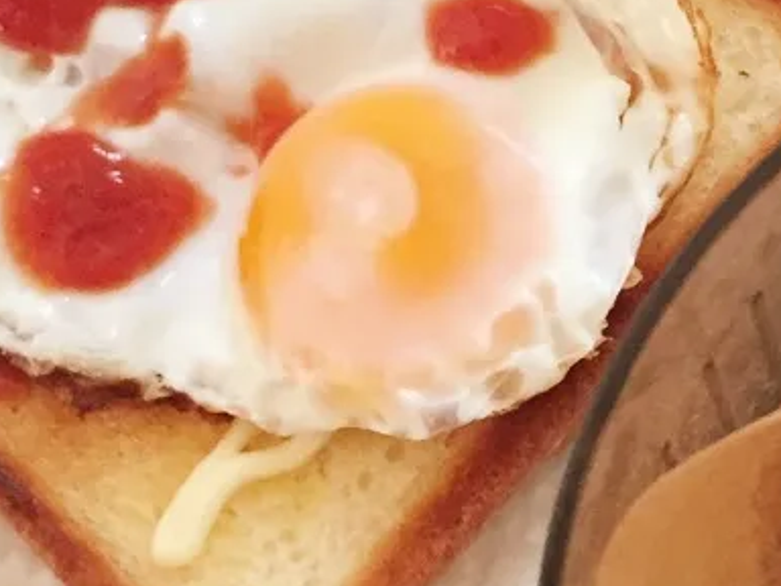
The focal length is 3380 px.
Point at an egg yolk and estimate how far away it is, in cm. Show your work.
Pixel: (391, 235)
Edges: (261, 324), (517, 149)
Size in pixels = √((517 - 261)² + (324 - 149)²) = 310 px
Real size ≈ 3.7 cm
Depth = focal length × real size / size in pixels = 3380 × 3.7 / 310 = 40.3 cm
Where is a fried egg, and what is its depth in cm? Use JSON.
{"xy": [257, 94], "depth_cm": 41.0}
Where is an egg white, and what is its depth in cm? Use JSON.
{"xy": [232, 43], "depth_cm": 40.7}
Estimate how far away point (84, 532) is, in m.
0.413
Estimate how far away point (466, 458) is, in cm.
41.2
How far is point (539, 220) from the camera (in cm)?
40.3
